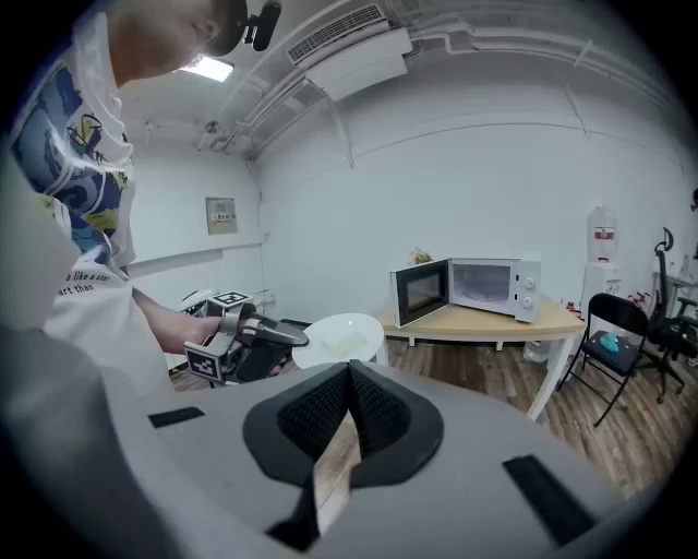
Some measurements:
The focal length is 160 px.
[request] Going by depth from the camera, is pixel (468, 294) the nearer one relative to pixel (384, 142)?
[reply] Yes.
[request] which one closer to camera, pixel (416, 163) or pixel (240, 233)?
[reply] Pixel (416, 163).
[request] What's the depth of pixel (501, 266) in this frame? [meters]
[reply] 0.55 metres.
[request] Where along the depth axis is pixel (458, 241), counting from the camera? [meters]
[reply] 1.25 metres.
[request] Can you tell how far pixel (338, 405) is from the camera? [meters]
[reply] 0.09 metres.
